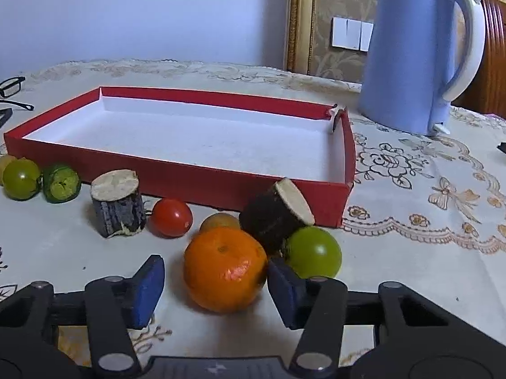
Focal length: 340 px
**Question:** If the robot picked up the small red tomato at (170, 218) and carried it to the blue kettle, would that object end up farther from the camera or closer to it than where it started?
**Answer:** farther

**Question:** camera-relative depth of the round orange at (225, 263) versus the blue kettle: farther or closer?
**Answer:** closer

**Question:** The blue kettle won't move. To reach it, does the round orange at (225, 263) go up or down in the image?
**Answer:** up

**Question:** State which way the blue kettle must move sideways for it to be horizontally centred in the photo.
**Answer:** left

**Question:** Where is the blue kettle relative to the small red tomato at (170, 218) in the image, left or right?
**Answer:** right

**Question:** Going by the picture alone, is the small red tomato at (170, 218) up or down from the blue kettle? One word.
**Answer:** down

